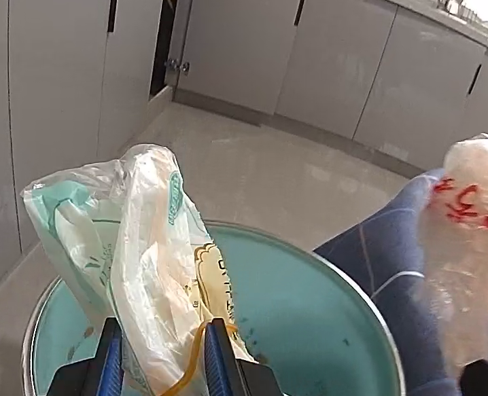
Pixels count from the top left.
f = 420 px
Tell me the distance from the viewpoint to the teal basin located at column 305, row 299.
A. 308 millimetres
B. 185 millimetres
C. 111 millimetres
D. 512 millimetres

A

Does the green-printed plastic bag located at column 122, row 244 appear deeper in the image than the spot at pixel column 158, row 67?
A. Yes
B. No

B

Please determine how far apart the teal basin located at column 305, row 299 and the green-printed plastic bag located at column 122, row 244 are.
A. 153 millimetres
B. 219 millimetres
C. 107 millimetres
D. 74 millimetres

B

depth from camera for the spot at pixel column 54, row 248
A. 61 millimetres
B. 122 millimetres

B

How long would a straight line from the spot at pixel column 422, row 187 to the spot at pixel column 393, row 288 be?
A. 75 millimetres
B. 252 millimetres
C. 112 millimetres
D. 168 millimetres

D

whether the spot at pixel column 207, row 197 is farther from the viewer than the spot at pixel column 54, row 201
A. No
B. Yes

B

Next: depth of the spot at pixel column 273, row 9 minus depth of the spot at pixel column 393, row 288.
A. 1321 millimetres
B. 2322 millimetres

A

